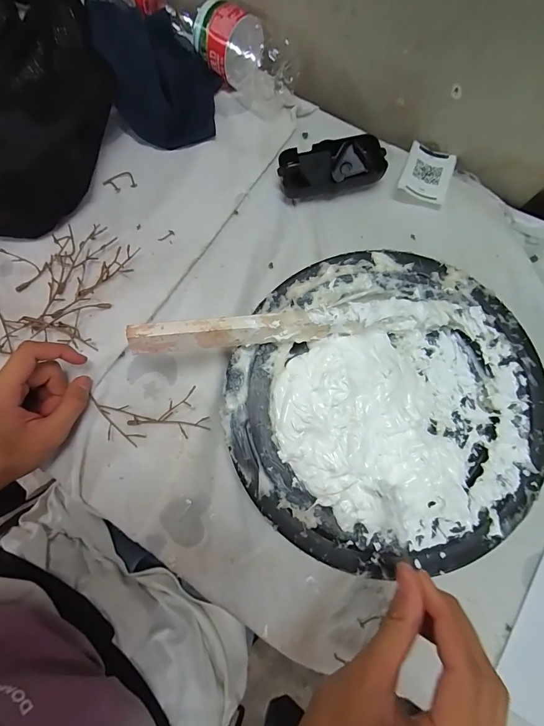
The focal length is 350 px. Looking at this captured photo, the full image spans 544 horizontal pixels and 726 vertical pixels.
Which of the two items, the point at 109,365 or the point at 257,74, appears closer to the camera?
the point at 109,365

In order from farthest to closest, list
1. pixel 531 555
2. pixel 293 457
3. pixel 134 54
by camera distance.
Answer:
1. pixel 134 54
2. pixel 531 555
3. pixel 293 457

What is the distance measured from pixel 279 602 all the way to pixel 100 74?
567 millimetres

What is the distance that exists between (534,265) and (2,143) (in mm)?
548

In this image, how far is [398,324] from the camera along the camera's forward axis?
0.304 meters

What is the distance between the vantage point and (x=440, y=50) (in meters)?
0.313

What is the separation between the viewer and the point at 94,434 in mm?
337

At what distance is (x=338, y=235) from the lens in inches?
14.70

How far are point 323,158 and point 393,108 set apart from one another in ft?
0.347

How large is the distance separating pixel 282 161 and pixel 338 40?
0.430ft

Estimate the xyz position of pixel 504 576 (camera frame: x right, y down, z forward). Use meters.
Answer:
(0.214, 0.196, 0.319)

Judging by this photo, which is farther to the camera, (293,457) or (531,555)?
(531,555)

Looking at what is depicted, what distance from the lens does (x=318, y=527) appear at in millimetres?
276

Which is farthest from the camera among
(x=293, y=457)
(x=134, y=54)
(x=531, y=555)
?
(x=134, y=54)

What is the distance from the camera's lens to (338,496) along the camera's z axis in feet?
0.915

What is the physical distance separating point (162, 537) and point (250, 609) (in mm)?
100

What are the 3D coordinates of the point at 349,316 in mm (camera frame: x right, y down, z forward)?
(65, -39, 291)

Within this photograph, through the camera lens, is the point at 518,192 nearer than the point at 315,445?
No

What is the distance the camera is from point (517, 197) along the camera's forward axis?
390mm

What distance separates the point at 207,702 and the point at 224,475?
0.244m

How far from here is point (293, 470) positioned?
28.7cm

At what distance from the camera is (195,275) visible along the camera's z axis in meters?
0.369

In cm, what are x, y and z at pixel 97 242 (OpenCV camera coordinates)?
(-19.1, -13.2, 38.1)
